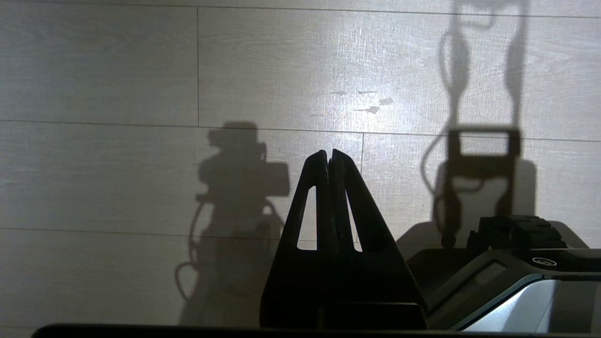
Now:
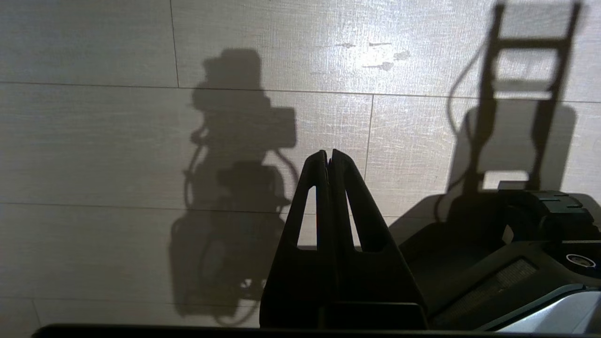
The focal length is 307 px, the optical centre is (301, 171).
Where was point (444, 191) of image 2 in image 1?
[430, 219]
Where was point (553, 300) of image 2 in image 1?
[519, 289]
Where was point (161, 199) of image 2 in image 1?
[175, 225]
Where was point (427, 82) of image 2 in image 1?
[408, 123]
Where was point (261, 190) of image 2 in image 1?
[266, 217]
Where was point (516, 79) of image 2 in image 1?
[482, 120]
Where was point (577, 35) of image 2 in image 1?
[526, 86]
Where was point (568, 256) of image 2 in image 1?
[534, 259]
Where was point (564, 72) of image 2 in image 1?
[521, 116]
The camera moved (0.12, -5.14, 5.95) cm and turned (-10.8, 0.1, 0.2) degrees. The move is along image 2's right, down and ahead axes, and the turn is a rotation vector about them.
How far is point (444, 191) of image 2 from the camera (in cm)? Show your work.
In image 1: (430, 219)
Lens distortion: small
With the camera's turn undone = (430, 219) rotated by (10.8, -0.1, -0.2) degrees = (428, 160)
Shift in y = 160 − 191 = -31 px
Pixels from centre = 160 − 171 = -11 px
Depth = (focal length × move down − pixels from centre × move ahead) / shift = (307 × (-5.14) − (-11) × 5.95) / (-31) = (-1577.98 − (-65.45)) / (-31) = -1512.53 / (-31) = 48.8 cm
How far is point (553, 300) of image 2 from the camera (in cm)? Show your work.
In image 1: (519, 289)
Lens distortion: small
With the camera's turn undone = (519, 289) rotated by (10.8, -0.1, -0.2) degrees = (507, 226)
Shift in y = 226 − 300 = -74 px
Pixels from centre = 226 − 171 = 55 px
Depth = (focal length × move down − pixels from centre × move ahead) / shift = (307 × (-5.14) − 55 × 5.95) / (-74) = (-1577.98 − 327.25) / (-74) = -1905.23 / (-74) = 25.7 cm
